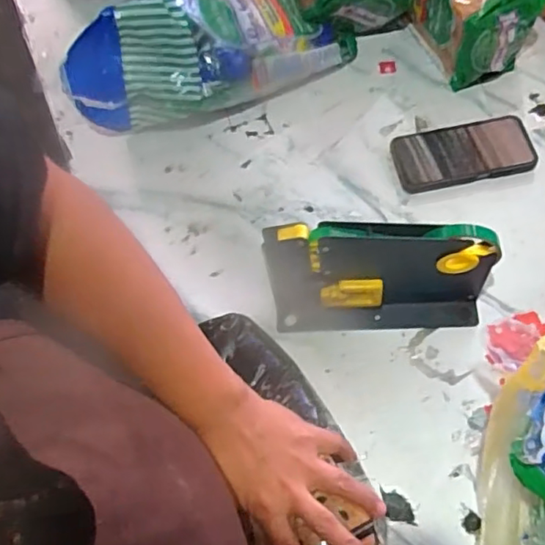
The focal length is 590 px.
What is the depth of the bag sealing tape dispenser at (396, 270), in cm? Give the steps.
Edge pixels: (263, 258), (500, 258)
Physical size across the line of sight ≈ 23.2 cm
Size in pixels = 500 − 263 = 237 px
Depth = focal length × physical size ÷ size in pixels = 590 × 23.2 ÷ 237 = 57.8 cm
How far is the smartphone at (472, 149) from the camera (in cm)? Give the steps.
Edge pixels: (393, 167), (531, 140)
Physical size across the line of sight ≈ 17.1 cm
Size in pixels = √((531 − 393)² + (167 − 140)²) = 141 px
Depth = focal length × physical size ÷ size in pixels = 590 × 17.1 ÷ 141 = 71.6 cm
